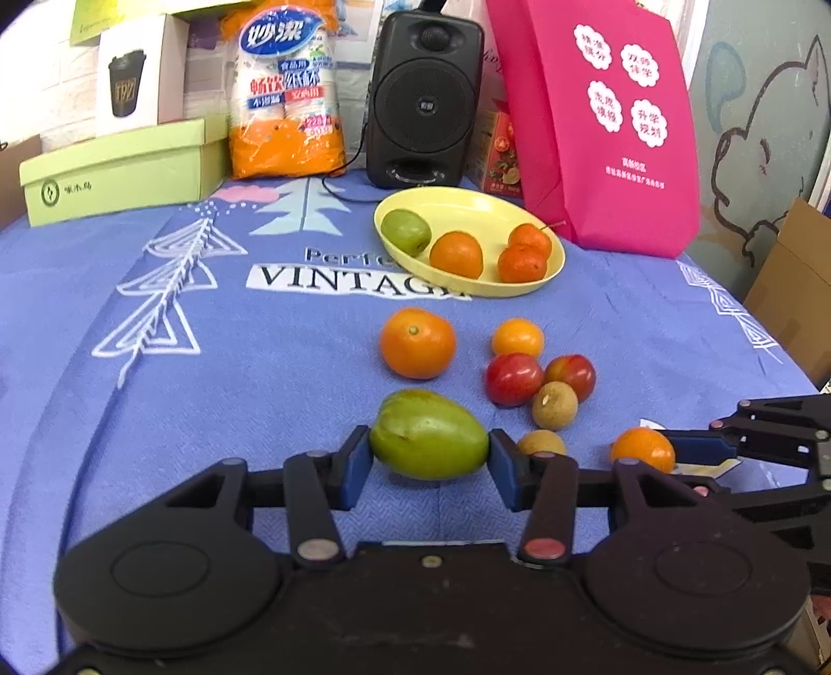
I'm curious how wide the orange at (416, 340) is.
41 millimetres
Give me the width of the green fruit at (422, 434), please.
44 millimetres
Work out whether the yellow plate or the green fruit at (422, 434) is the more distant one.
the yellow plate
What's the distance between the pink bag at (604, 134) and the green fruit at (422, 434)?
440 millimetres
